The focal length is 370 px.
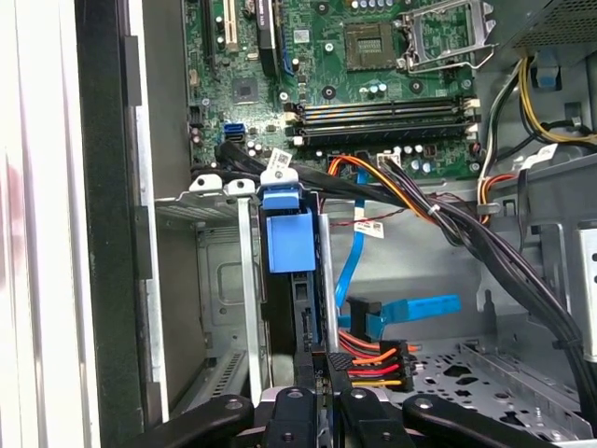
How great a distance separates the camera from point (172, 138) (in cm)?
24.9

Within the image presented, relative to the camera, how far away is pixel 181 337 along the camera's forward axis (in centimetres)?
24.4

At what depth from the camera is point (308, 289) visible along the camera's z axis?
0.573 ft

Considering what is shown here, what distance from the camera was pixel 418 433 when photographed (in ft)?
0.330

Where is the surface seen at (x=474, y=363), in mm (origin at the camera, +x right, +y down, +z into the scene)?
(137, 104, 283)

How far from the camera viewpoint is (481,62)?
30.3 cm

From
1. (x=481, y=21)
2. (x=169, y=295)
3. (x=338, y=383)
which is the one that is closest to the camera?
(x=338, y=383)

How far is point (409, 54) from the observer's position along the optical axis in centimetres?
31.2

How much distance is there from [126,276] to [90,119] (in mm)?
68

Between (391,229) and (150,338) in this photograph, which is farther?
(391,229)

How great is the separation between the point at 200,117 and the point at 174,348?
0.602 ft

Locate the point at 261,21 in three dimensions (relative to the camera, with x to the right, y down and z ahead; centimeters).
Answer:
(-2.3, -13.8, 24.6)

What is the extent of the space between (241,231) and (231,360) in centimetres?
15.2

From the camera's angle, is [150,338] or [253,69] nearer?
[150,338]

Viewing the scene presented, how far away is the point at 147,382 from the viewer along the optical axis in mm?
157

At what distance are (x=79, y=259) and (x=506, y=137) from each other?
392mm

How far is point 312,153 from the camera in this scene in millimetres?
308

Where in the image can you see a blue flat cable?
[401,309]
